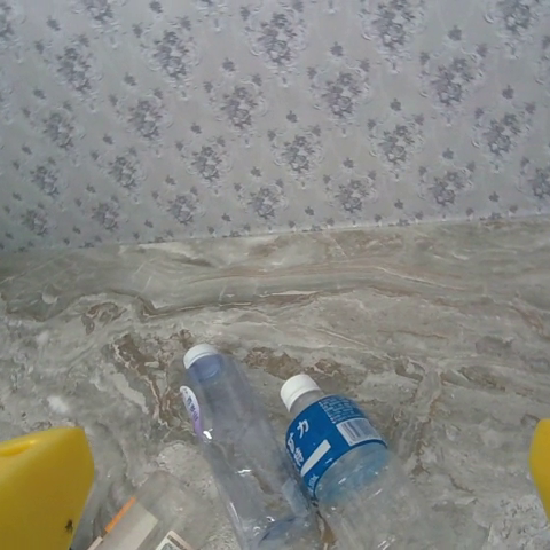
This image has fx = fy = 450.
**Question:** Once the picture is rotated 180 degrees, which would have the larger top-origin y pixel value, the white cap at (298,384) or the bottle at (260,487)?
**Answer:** the white cap

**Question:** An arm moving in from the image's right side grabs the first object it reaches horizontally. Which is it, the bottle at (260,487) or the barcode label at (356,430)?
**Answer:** the barcode label

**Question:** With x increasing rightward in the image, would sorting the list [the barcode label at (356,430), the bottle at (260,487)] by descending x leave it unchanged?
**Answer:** yes

